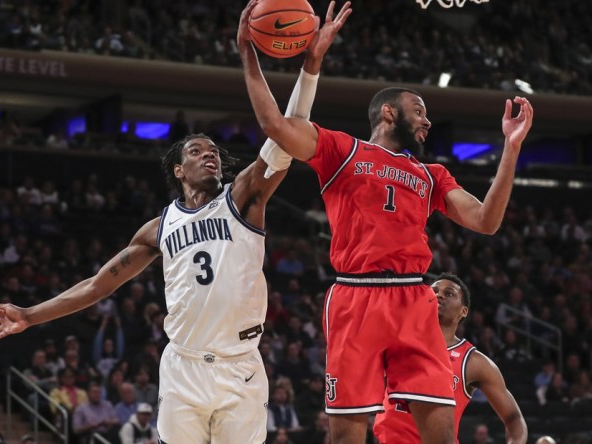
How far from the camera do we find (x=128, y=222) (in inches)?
805

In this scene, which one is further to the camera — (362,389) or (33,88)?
(33,88)

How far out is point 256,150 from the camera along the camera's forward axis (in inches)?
973

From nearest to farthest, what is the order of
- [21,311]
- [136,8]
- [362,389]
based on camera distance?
[362,389], [21,311], [136,8]

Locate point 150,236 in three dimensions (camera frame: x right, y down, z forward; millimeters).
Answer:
(-867, 86, 6967)

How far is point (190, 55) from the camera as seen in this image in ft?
80.1

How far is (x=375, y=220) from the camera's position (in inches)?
232

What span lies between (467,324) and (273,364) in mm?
4425

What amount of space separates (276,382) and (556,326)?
718cm

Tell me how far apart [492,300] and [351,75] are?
7048 mm

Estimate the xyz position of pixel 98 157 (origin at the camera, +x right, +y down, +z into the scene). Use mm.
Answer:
(-3927, -1283, 23231)

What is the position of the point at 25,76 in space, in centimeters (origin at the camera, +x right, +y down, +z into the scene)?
(-527, -283, 2272)

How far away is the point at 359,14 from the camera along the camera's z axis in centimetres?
2821

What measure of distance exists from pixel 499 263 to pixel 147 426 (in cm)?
1104

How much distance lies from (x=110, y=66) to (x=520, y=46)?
410 inches

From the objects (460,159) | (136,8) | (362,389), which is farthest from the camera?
(460,159)

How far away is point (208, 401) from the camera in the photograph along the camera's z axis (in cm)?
641

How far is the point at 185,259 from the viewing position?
660cm

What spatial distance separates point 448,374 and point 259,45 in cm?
193

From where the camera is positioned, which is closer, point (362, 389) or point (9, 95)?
point (362, 389)

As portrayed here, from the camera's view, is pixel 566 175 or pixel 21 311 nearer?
pixel 21 311

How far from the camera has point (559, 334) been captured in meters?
19.9

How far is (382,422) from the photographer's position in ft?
23.0
